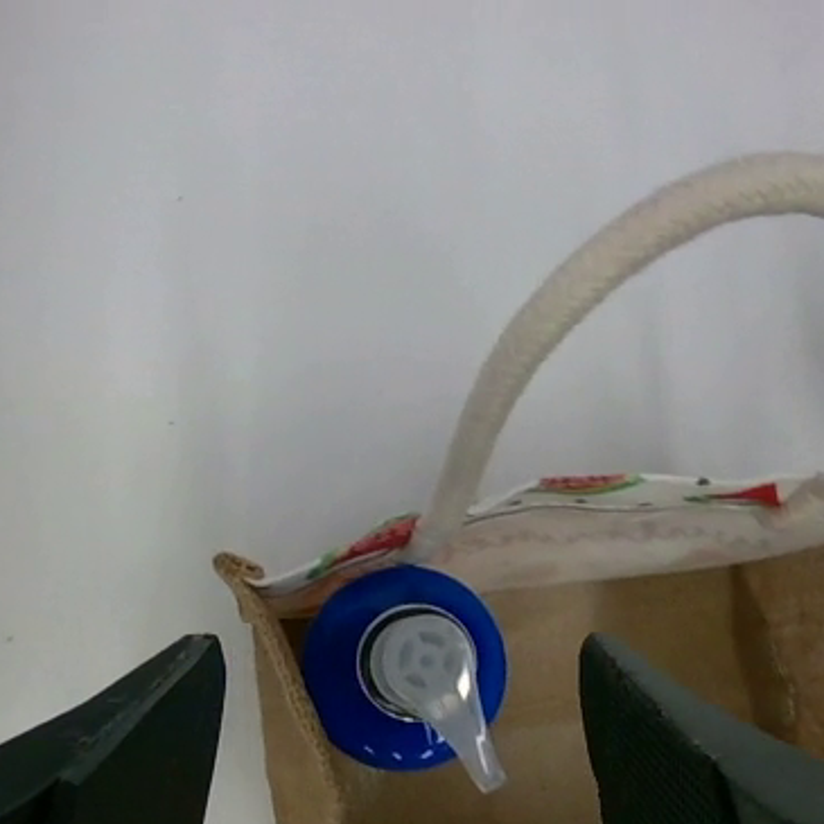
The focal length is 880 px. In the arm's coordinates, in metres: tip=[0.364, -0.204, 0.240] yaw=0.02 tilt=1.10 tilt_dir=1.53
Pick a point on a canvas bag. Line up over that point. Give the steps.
Canvas bag: pixel (811, 603)
Going straight down, the gripper lands at: (373, 678)
Offset right in the image ~ 0.164 m
Offset up in the image ~ 0.034 m
Image right, in the arm's axes = (cos(yaw), sin(yaw)) = (cos(0.02), sin(0.02)) = (1.000, 0.020)
Image up, in the arm's axes = (-sin(yaw), cos(yaw)) = (-0.020, 1.000)
Move = offset right * image right + offset up * image up = 0.164 * (1.000, 0.020) + 0.034 * (-0.020, 1.000) = (0.163, 0.037) m
Goal = tip + move = (0.364, -0.204) + (0.163, 0.037) = (0.527, -0.167) m
Distance to move = sqrt(0.163**2 + 0.037**2) = 0.167 m
Lined up before moving (within 0.02 m)? 0.167 >= 0.02, so no
